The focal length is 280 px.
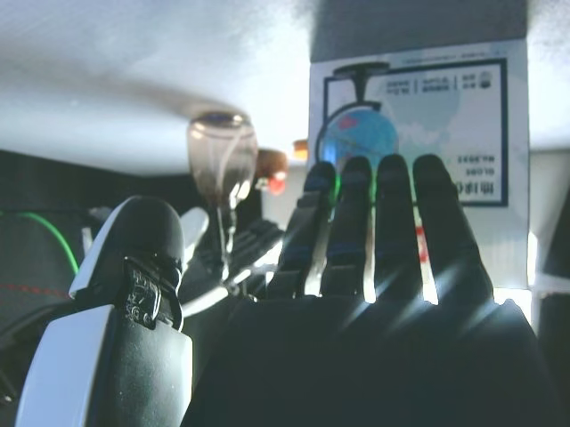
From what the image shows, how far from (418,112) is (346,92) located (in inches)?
2.04

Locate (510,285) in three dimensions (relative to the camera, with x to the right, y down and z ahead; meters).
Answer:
(0.130, 0.043, 0.171)

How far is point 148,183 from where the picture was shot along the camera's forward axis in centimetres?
82.1

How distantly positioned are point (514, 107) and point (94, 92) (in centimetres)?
34.6

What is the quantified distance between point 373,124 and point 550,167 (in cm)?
47.7

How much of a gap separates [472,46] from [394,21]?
0.192 feet

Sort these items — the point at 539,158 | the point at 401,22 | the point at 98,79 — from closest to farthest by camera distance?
the point at 401,22 → the point at 98,79 → the point at 539,158

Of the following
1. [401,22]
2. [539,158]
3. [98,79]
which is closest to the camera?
[401,22]

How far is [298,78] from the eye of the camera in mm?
234

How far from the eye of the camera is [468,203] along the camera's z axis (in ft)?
0.58

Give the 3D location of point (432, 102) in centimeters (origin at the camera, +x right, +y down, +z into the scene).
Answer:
(8.6, -7.6, 18.5)

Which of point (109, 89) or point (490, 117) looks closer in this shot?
point (490, 117)

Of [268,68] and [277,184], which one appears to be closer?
[268,68]

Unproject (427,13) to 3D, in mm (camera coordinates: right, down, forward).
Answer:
(72, -116, 156)

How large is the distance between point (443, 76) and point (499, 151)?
0.201 feet

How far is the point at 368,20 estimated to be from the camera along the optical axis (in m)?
0.16

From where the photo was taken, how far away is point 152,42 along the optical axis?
7.29 inches

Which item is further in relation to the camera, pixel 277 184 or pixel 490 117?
pixel 277 184

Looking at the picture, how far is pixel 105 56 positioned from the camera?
7.91 inches

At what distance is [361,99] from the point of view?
19.9 centimetres

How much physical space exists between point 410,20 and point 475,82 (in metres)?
0.06

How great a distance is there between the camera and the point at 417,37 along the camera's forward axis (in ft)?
0.58

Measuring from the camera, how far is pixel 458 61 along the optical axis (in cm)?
18.0
